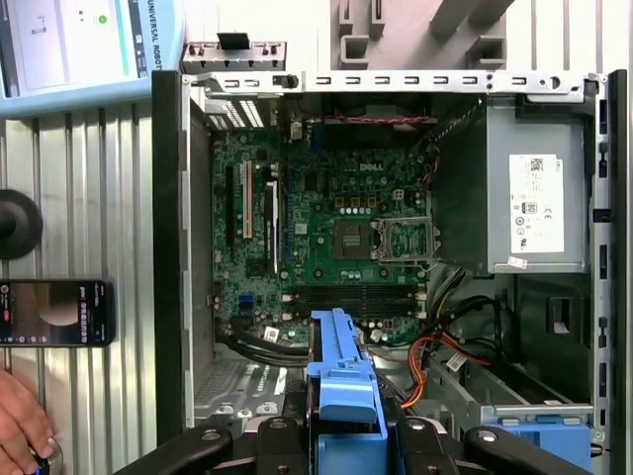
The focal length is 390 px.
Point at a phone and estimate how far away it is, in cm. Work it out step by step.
Pixel: (45, 312)
Endpoints: (57, 280), (57, 346)
Size in the image = 346 - 280 = 66 px
Physical size: about 7.8 cm
Depth = focal length * physical size / size in the image = 390 * 7.8 / 66 = 46.1 cm
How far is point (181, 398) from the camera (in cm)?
29.3
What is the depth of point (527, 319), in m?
0.43
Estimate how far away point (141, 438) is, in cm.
46.6
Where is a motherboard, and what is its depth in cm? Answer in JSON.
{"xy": [319, 228], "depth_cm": 44.8}
